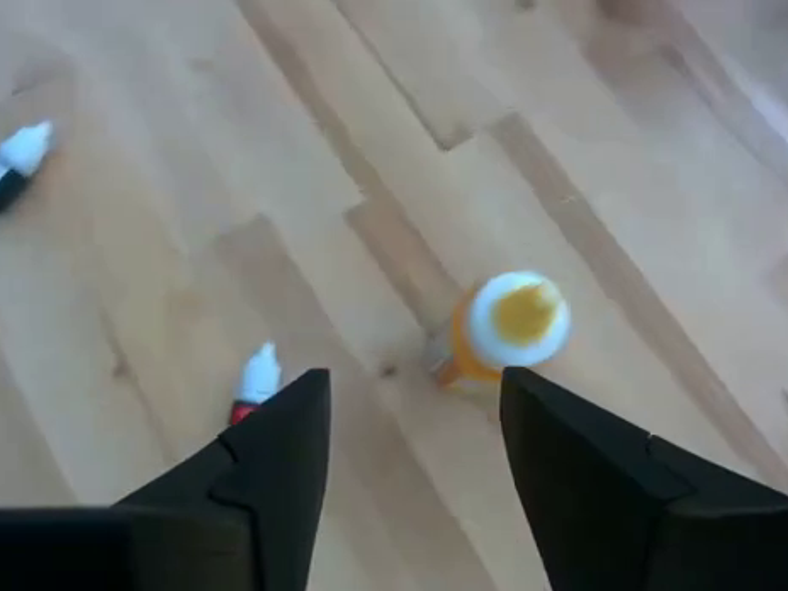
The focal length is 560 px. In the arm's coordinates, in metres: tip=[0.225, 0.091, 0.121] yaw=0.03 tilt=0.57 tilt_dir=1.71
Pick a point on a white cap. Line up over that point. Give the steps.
White cap: pixel (510, 326)
Where the gripper would land: (422, 413)
Gap right in the image ≈ 0.023 m
Gap up in the image ≈ 0.020 m
Image right, in the arm's axes = (cos(yaw), sin(yaw)) = (cos(0.03), sin(0.03)) = (1.000, 0.030)
Image up, in the arm's axes = (-sin(yaw), cos(yaw)) = (-0.030, 1.000)
Move = gap right × image right + gap up × image up = 0.023 × (1.000, 0.030) + 0.020 × (-0.030, 1.000) = (0.022, 0.021) m
Target = tip + move = (0.225, 0.091) + (0.022, 0.021) = (0.247, 0.112) m
Length of the move = √(0.022² + 0.021²) = 0.030 m
Lined up before moving (within 0.02 m)? 0.030 ≥ 0.02, so no
